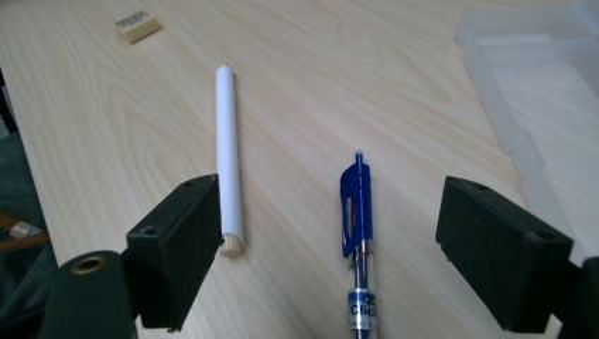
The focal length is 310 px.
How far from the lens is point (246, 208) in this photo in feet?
0.552

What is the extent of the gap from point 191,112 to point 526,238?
204mm

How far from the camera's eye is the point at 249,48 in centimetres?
25.5

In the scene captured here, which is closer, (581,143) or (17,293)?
(581,143)

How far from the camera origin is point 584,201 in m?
0.153

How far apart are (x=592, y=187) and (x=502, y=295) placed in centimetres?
13.6

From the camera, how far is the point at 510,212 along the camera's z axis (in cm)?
7.4

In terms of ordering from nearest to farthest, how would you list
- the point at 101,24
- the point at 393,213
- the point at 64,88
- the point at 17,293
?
the point at 393,213, the point at 17,293, the point at 64,88, the point at 101,24

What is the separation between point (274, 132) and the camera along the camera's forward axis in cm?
19.9

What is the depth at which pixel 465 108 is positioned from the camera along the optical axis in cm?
19.6

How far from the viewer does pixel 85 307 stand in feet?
0.164

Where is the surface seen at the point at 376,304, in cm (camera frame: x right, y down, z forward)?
(3.4, 6.0, 13.5)

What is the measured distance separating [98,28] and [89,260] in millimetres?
321

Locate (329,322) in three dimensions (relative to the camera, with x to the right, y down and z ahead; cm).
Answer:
(1.3, 6.6, 13.2)

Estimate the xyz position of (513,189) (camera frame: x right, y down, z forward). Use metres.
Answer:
(0.113, 0.011, 0.160)

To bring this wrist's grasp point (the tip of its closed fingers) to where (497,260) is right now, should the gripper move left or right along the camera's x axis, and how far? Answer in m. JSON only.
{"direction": "right", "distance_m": 0.039}

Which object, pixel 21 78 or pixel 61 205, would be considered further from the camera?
pixel 21 78

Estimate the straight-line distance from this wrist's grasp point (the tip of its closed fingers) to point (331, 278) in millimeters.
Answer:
54

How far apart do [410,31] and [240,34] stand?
143 mm

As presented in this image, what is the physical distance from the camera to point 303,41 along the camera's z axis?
0.254 m

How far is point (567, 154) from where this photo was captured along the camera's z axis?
0.169 m

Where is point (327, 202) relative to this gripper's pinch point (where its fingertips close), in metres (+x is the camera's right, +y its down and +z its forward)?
(0.006, 0.011, 0.053)

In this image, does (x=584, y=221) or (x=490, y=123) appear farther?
(x=490, y=123)

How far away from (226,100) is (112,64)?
13.1 centimetres

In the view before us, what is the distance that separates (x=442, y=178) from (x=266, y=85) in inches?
5.35

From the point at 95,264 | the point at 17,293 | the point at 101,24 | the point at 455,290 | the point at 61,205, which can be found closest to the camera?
the point at 95,264

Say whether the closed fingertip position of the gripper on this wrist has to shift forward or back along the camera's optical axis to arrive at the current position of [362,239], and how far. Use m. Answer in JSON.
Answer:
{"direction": "forward", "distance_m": 0.030}
